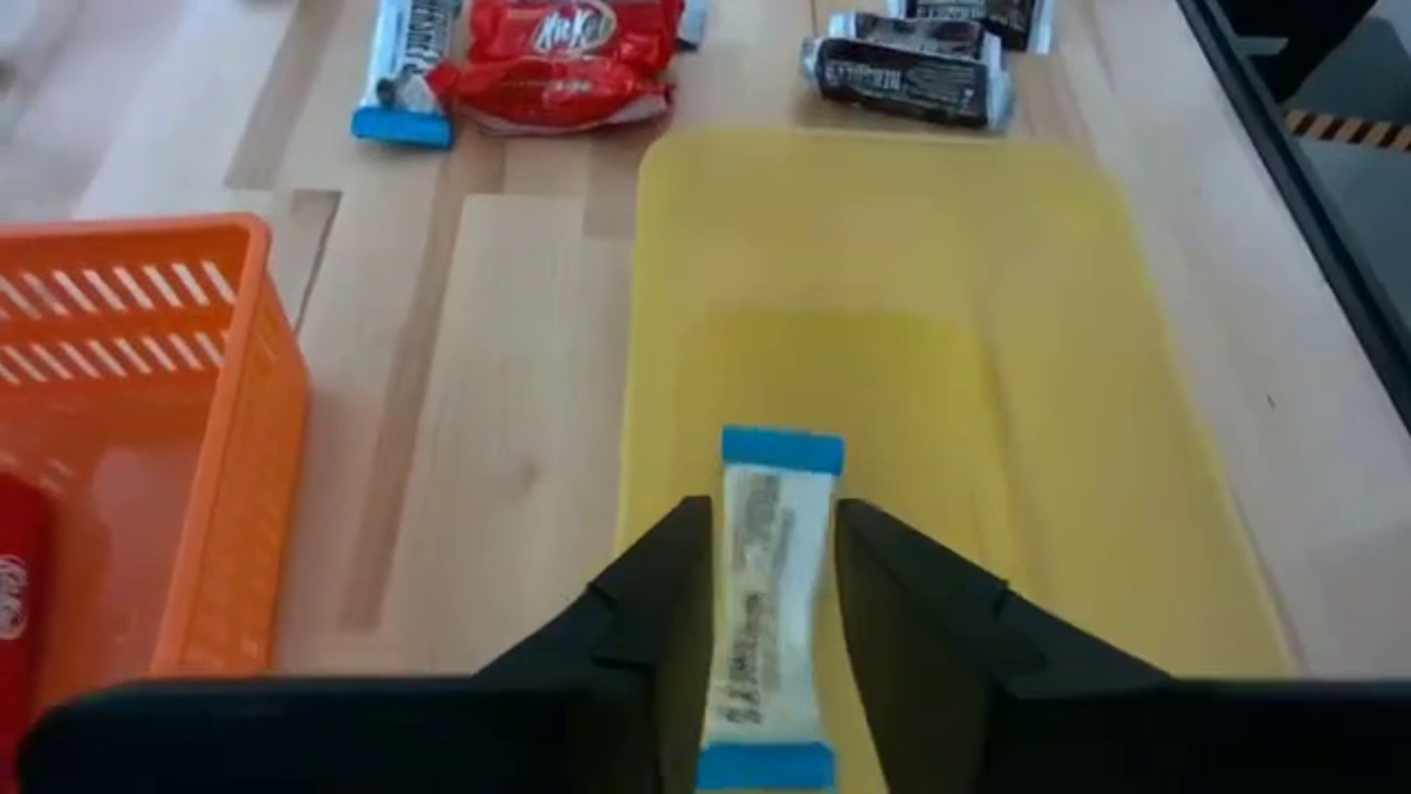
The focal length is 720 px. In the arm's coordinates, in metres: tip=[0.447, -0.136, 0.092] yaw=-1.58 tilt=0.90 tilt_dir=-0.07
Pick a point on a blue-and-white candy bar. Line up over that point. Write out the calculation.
Blue-and-white candy bar: at (768, 607)
Where the gripper would land: (734, 637)
Offset right in the image ≈ 0.008 m
Offset up in the image ≈ 0.007 m
Image right, in the arm's axes = (cos(yaw), sin(yaw)) = (cos(-1.58), sin(-1.58)) = (-0.009, -1.000)
Image up, in the arm's axes = (-sin(yaw), cos(yaw)) = (1.000, -0.009)
Move = offset right · image right + offset up · image up = 0.008 · (-0.009, -1.000) + 0.007 · (1.000, -0.009) = (0.007, -0.008) m
Target = tip + move = (0.447, -0.136) + (0.007, -0.008) = (0.454, -0.144) m
Length of the move = √(0.007² + (-0.008)²) = 0.011 m
Lined up before the move (within 0.02 m)? 0.011 < 0.02, so yes
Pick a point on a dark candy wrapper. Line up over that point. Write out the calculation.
Dark candy wrapper: at (916, 71)
Where the gripper would land: (734, 637)
Offset right in the image ≈ 0.076 m
Offset up in the image ≈ 0.224 m
Image right, in the arm's axes = (cos(yaw), sin(yaw)) = (cos(-1.58), sin(-1.58)) = (-0.009, -1.000)
Image up, in the arm's axes = (-sin(yaw), cos(yaw)) = (1.000, -0.009)
Move = offset right · image right + offset up · image up = 0.076 · (-0.009, -1.000) + 0.224 · (1.000, -0.009) = (0.223, -0.078) m
Target = tip + move = (0.447, -0.136) + (0.223, -0.078) = (0.670, -0.214) m
Length of the move = √(0.223² + (-0.078)²) = 0.236 m
Lined up before the move (within 0.02 m)? 0.236 ≥ 0.02, so no
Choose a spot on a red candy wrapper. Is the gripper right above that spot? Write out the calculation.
Red candy wrapper: at (558, 54)
Where the gripper would land: (734, 637)
Offset right in the image ≈ -0.065 m
Offset up in the image ≈ 0.218 m
Image right, in the arm's axes = (cos(yaw), sin(yaw)) = (cos(-1.58), sin(-1.58)) = (-0.009, -1.000)
Image up, in the arm's axes = (-sin(yaw), cos(yaw)) = (1.000, -0.009)
Move = offset right · image right + offset up · image up = -0.065 · (-0.009, -1.000) + 0.218 · (1.000, -0.009) = (0.219, 0.063) m
Target = tip + move = (0.447, -0.136) + (0.219, 0.063) = (0.666, -0.073) m
Length of the move = √(0.219² + 0.063²) = 0.228 m
Lined up (within 0.02 m)? 0.228 ≥ 0.02, so no
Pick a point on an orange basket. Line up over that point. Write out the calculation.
Orange basket: at (153, 420)
Where the gripper would land: (734, 637)
Offset right in the image ≈ -0.169 m
Offset up in the image ≈ 0.063 m
Image right, in the arm's axes = (cos(yaw), sin(yaw)) = (cos(-1.58), sin(-1.58)) = (-0.009, -1.000)
Image up, in the arm's axes = (-sin(yaw), cos(yaw)) = (1.000, -0.009)
Move = offset right · image right + offset up · image up = -0.169 · (-0.009, -1.000) + 0.063 · (1.000, -0.009) = (0.065, 0.168) m
Target = tip + move = (0.447, -0.136) + (0.065, 0.168) = (0.512, 0.032) m
Length of the move = √(0.065² + 0.168²) = 0.180 m
Lined up before the move (within 0.02 m)? 0.180 ≥ 0.02, so no
